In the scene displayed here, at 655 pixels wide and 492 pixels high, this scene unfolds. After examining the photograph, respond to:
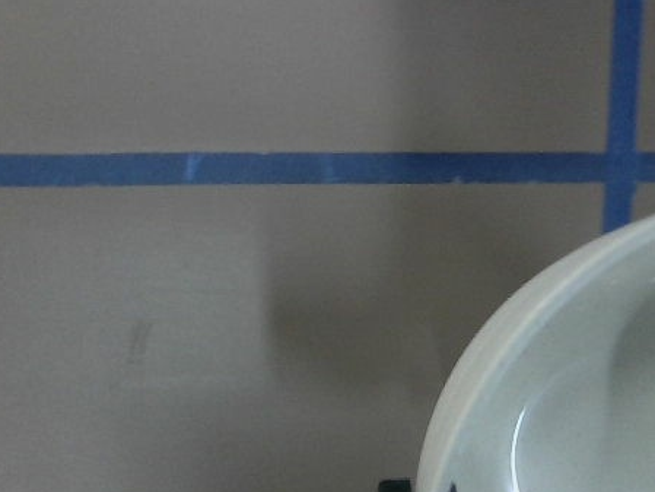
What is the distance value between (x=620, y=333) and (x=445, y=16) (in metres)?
0.117

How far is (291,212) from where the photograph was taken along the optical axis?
9.01 inches

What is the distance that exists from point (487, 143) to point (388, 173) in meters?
0.035

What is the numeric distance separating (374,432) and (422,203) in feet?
0.267

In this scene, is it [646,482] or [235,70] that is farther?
[235,70]

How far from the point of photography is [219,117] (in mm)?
227

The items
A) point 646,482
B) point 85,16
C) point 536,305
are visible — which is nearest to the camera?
point 536,305

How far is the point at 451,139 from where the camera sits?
0.230m

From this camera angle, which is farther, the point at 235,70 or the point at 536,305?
the point at 235,70

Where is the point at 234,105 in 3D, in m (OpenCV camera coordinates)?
(-0.031, -0.046, 0.227)

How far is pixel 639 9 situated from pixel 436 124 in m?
0.080

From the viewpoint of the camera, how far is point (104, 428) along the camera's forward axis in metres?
0.230

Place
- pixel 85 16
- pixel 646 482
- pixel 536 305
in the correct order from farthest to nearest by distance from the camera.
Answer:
1. pixel 85 16
2. pixel 646 482
3. pixel 536 305

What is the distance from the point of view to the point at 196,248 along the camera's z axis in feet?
0.750

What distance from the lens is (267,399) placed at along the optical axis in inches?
9.12

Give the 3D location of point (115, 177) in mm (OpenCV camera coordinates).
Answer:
(-69, -22, 227)

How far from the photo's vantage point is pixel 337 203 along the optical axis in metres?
0.229

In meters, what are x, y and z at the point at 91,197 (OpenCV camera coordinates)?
(-0.077, -0.016, 0.227)

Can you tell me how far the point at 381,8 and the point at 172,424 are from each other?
0.513 ft

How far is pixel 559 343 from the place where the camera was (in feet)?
0.638

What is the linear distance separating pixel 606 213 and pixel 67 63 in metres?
0.186

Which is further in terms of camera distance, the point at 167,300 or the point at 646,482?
the point at 167,300

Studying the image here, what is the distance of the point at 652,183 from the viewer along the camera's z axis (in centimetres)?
23.2
